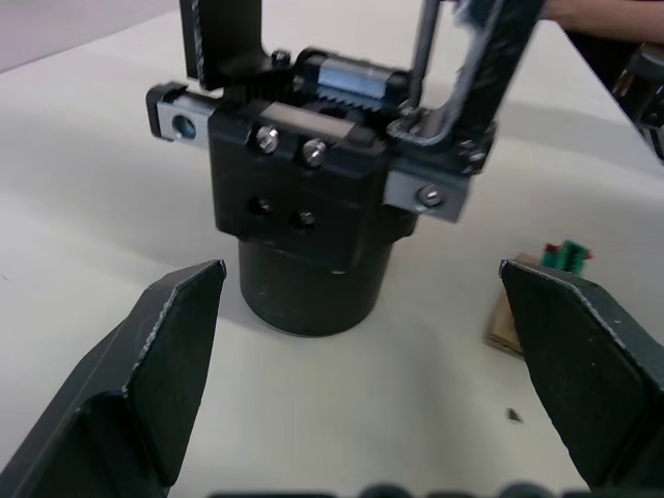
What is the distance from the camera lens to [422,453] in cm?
10.5

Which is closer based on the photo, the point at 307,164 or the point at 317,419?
the point at 307,164

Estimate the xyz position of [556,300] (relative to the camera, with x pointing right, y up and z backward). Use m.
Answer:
(0.044, -0.011, -0.079)

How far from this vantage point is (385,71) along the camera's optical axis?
0.11 metres

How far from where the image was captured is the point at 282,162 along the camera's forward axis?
0.08 metres

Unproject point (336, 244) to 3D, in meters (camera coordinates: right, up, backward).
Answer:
(0.001, 0.000, -0.090)

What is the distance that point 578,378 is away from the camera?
0.07 meters

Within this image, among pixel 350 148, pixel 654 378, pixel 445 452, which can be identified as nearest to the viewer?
pixel 654 378

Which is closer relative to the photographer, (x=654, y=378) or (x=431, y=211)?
(x=654, y=378)

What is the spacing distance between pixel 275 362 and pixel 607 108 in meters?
0.34

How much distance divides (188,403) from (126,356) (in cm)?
2.1

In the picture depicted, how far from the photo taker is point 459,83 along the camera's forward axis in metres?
0.08

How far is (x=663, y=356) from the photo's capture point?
0.06 meters

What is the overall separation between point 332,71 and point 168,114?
45mm

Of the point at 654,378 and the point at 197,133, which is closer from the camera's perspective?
the point at 654,378

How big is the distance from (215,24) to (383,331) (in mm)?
99

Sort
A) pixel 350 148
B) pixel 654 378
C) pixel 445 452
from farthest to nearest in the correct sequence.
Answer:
pixel 445 452 > pixel 350 148 > pixel 654 378

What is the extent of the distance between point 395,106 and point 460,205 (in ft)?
0.13

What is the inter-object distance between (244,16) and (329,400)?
0.10 m

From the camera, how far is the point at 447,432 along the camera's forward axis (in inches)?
4.34

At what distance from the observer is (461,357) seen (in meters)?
0.13

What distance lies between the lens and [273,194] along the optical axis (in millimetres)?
88

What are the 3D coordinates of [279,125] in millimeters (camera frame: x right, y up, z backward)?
(-11, 25, -84)
